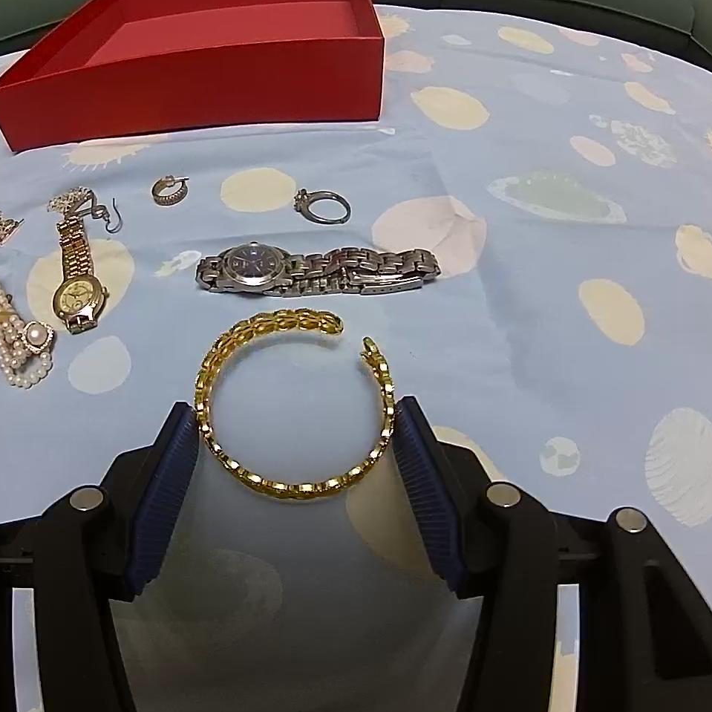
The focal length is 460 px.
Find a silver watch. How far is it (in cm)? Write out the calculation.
Position in the image: (252, 268)
Endpoints: (198, 266), (436, 276)
Span in pixels = sqrt((436 - 198)^2 + (276 - 266)^2) = 238 px
Physical span: about 9.1 cm
Distance = focal length * physical span / span in pixels = 460 * 9.1 / 238 = 17.6 cm
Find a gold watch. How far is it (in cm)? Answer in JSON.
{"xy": [78, 301], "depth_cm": 16.8}
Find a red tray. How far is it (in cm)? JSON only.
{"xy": [124, 70], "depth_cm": 21.3}
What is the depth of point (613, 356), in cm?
13.8
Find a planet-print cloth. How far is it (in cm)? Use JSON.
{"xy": [652, 318], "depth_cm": 14.5}
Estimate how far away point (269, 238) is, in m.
0.19
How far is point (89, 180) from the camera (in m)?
0.22
